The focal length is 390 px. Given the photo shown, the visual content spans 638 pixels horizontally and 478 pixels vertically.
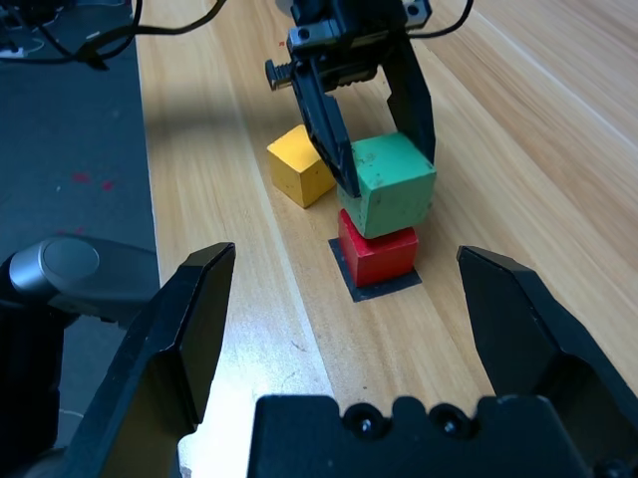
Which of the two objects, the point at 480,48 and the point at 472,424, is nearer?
the point at 472,424

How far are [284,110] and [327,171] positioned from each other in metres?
0.116

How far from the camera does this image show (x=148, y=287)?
476mm

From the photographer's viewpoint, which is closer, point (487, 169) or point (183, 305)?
point (183, 305)

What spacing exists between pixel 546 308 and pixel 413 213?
142 millimetres

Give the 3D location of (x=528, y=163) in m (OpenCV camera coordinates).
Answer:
(0.177, -0.062, 0.321)

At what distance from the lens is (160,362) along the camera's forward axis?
7.8cm

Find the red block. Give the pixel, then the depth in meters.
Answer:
[377,254], 0.238 meters

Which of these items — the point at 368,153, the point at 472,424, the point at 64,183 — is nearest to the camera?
the point at 472,424

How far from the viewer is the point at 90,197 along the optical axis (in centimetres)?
140.0

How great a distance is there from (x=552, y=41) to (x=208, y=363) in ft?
1.646

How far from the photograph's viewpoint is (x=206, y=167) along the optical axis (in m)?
0.336

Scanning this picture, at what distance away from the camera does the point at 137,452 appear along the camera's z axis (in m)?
0.069

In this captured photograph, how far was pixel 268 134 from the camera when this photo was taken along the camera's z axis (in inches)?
14.10

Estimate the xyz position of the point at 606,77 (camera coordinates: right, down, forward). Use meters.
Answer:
(0.287, -0.159, 0.382)

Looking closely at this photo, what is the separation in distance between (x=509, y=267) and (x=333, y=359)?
151 millimetres

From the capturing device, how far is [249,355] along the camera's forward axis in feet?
0.781

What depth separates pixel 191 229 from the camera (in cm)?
29.6
